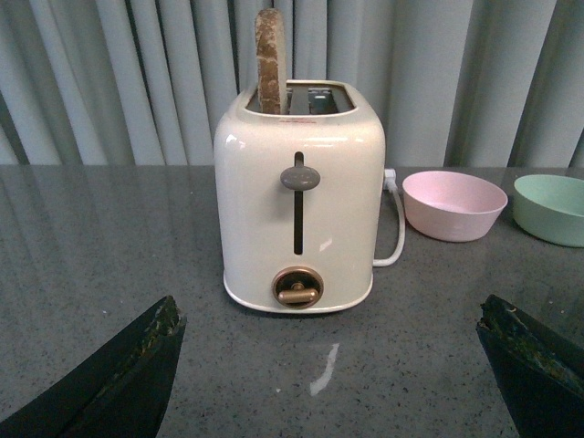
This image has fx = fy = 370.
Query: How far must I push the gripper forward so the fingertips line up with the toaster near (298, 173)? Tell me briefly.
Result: The approach depth from the fingertips to the toaster near (298, 173) is about 0.127 m.
